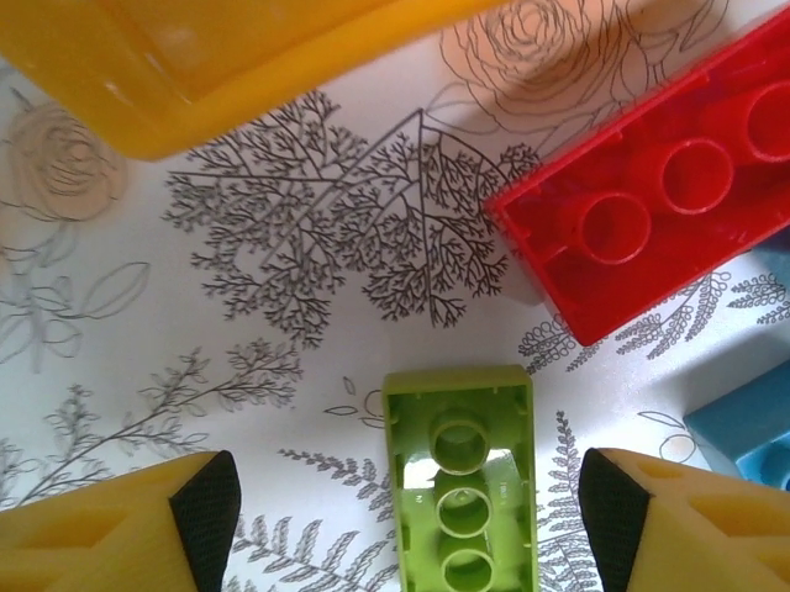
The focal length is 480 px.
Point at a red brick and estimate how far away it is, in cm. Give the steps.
Location: (654, 210)
Endpoints: (637, 105), (734, 255)
Size in pixels = sqrt((734 - 637)**2 + (255 - 105)**2) = 179 px
Physical size ~ 3.2 cm
Distance = focal length * physical size / size in pixels = 480 * 3.2 / 179 = 8.6 cm
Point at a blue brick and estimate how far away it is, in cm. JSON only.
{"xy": [753, 432], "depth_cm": 9.8}
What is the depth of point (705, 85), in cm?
8.1
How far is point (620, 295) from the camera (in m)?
0.087
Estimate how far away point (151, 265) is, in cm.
11.2
